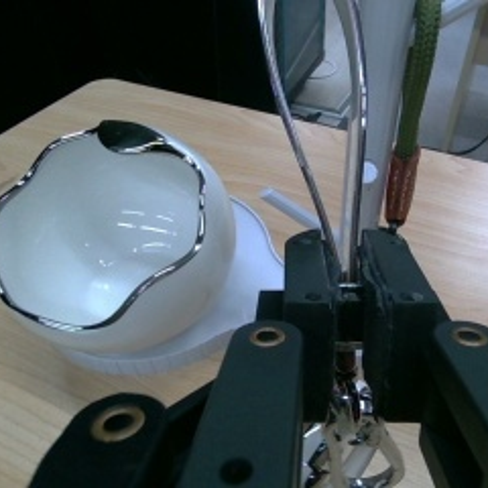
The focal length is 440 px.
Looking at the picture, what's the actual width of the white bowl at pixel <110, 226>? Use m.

0.122 m

